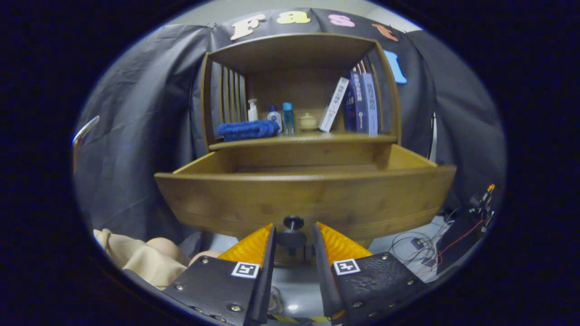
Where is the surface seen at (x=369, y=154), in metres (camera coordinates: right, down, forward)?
(0.256, -0.058, 0.455)

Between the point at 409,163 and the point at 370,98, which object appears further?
the point at 370,98

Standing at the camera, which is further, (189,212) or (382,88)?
(382,88)

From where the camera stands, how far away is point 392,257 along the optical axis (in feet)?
0.186

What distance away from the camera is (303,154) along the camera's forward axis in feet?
1.602

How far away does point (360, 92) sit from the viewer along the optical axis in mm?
405

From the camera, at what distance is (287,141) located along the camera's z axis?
356 mm

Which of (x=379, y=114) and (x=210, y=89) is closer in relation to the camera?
(x=210, y=89)

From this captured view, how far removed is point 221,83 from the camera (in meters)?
0.396

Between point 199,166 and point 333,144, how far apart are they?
1.287 ft

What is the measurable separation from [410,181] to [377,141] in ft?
0.775

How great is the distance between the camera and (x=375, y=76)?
33.6 cm

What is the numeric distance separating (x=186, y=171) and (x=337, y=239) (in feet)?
1.011

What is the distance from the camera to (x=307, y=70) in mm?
559

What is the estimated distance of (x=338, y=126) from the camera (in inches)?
25.59

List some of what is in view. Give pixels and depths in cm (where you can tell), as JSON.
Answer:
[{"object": "folded blue towel", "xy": [248, 130], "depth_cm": 40.2}, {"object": "cream jar", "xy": [308, 121], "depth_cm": 55.9}, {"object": "dark round knob", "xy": [292, 236]}, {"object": "countertop", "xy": [298, 140], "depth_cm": 35.3}]

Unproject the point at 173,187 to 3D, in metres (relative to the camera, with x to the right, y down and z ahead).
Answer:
(-0.199, 0.035, 0.182)

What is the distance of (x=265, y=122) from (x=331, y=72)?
19.14 inches
